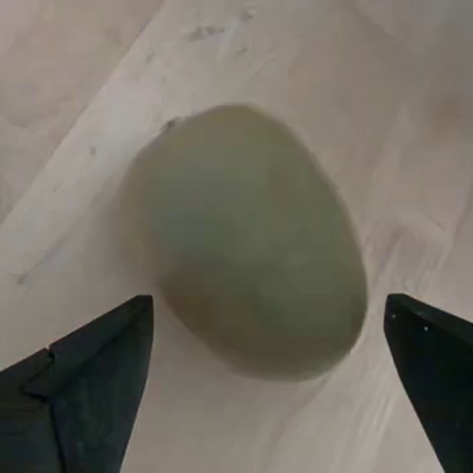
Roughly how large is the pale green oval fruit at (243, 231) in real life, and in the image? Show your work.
Real size ≈ 9.2 cm
Endpoints: (187, 118), (314, 373)
Size in the image = sqrt((314 - 187)^2 + (373 - 118)^2) = 285 px
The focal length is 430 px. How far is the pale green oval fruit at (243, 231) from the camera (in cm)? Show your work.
Distance = focal length * real size / size in the image = 430 * 9.2 / 285 = 13.9 cm
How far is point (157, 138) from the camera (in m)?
0.129
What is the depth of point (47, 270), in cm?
11.2
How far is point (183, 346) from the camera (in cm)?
12.4
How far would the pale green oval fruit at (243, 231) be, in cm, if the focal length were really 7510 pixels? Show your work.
Distance = focal length * real size / size in the image = 7510 * 9.2 / 285 = 242.4 cm
